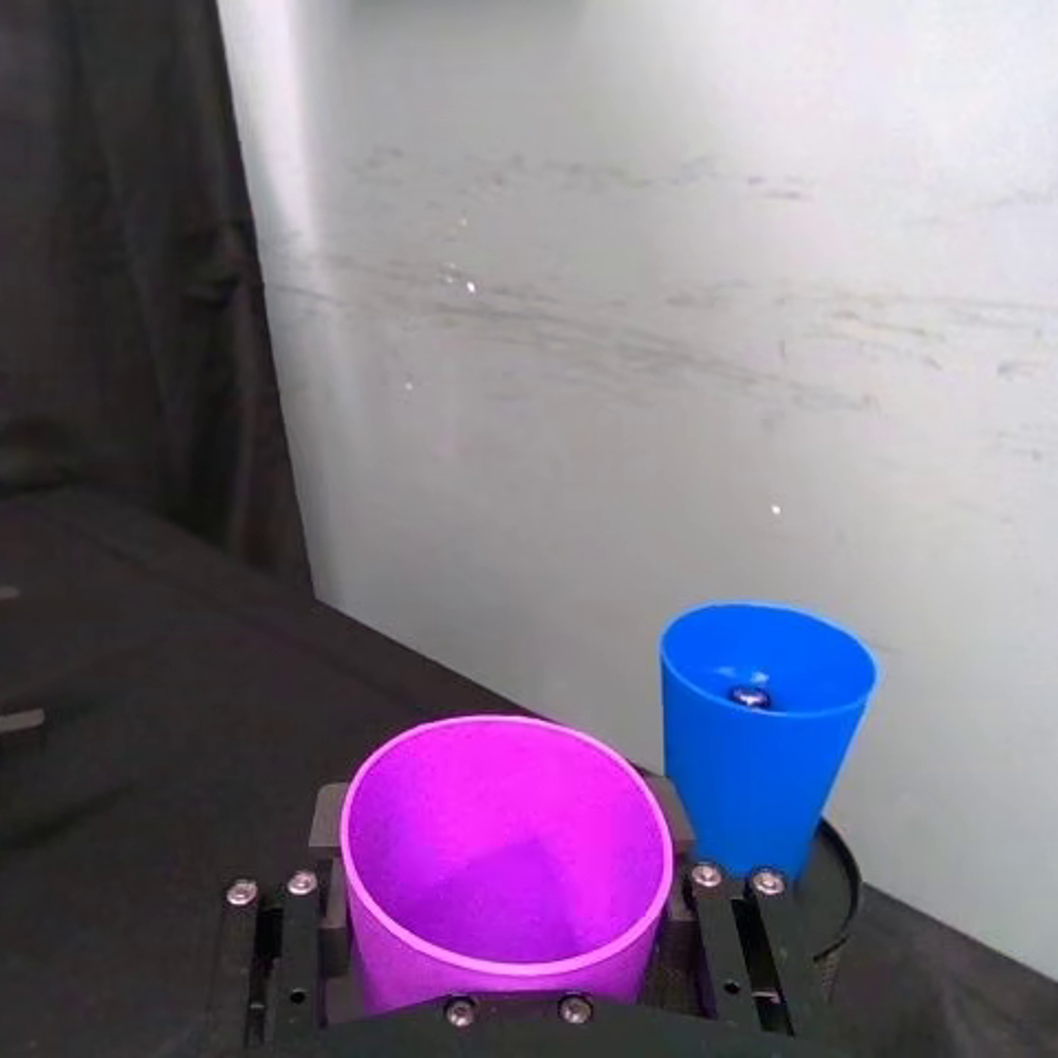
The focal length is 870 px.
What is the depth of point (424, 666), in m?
0.574
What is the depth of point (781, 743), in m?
0.243
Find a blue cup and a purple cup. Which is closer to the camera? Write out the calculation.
Blue cup: at (770, 684), depth ≈ 29.2 cm
Purple cup: at (505, 847), depth ≈ 16.6 cm
Depths: 16.6 < 29.2
Closer to the camera: purple cup
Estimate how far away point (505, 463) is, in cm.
87.5
